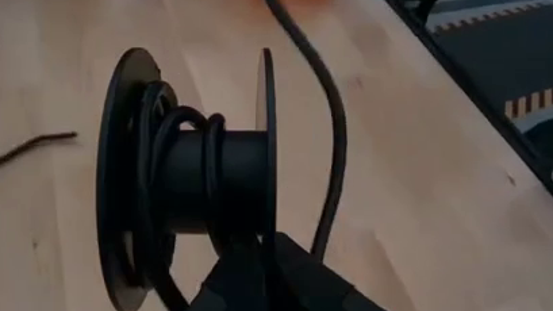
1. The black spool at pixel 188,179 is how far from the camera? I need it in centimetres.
10.7 centimetres
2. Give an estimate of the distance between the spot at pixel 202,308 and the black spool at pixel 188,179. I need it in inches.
1.8 inches
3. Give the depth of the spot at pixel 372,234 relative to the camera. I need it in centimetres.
32.4 centimetres
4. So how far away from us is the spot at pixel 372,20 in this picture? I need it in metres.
0.494 metres
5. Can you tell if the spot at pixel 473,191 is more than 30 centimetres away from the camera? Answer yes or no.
Yes
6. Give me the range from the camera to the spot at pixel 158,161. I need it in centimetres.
10.7 centimetres
